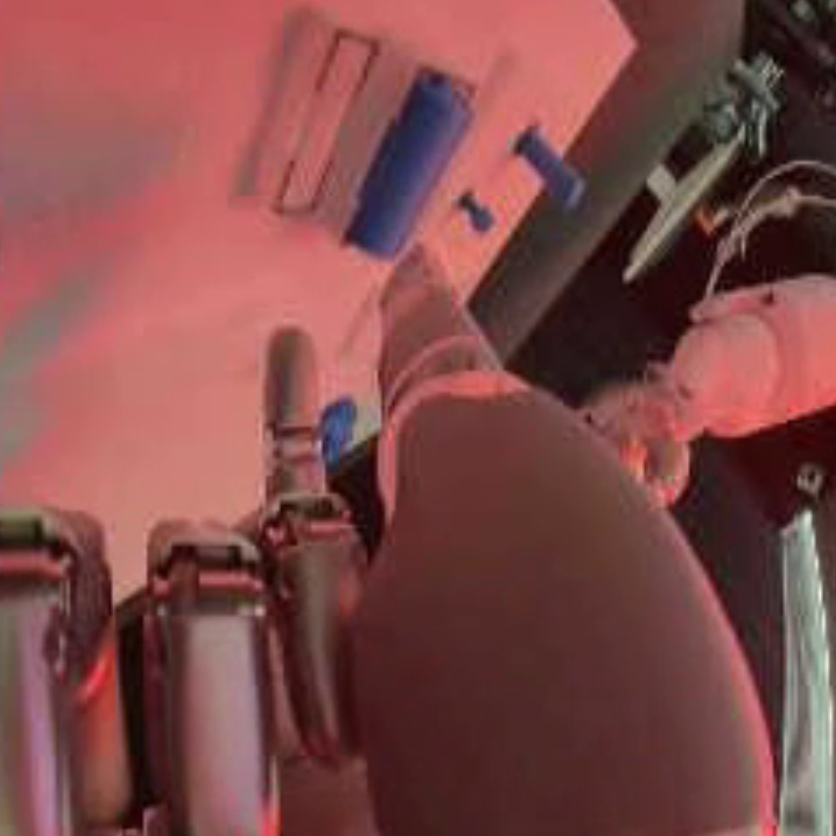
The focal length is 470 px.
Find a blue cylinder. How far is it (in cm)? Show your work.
Pixel: (421, 141)
Endpoints: (364, 249), (451, 82)
Size in pixels = √((451 − 364)² + (249 − 82)²) = 188 px
Physical size ≈ 6.0 cm
Depth = focal length × physical size / size in pixels = 470 × 6.0 / 188 = 15.0 cm
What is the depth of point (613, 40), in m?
0.23
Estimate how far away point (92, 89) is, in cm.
8.6
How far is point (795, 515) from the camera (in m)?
2.60
